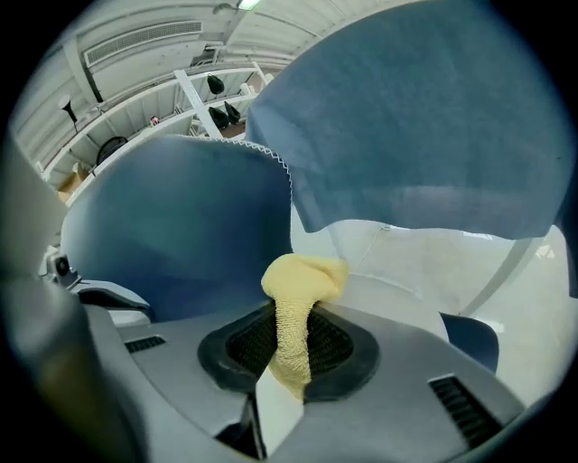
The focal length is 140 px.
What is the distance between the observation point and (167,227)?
0.163 m

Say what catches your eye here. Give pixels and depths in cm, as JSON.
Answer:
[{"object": "seat", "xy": [411, 163], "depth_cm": 14.7}, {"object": "bunched cloth", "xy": [295, 297], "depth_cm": 8.8}]

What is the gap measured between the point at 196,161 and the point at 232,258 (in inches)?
6.64

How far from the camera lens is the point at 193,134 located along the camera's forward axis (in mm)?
1216

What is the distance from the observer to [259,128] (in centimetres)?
24.7

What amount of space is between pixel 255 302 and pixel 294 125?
0.337m

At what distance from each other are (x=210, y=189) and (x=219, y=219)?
0.048 metres

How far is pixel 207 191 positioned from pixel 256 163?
0.088 metres

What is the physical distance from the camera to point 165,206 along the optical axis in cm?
16.1

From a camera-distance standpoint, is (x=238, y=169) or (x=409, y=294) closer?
(x=238, y=169)

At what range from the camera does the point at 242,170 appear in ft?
0.626

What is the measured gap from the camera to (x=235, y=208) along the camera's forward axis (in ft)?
0.666

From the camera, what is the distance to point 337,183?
10.20 inches

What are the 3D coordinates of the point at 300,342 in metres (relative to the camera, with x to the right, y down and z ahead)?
(0.007, 0.082, 0.086)

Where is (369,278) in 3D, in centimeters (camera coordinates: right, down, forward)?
(40.3, 23.1, 62.8)

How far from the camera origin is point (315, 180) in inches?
10.96

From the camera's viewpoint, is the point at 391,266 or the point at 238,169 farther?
the point at 391,266

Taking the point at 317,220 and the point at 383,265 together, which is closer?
the point at 317,220
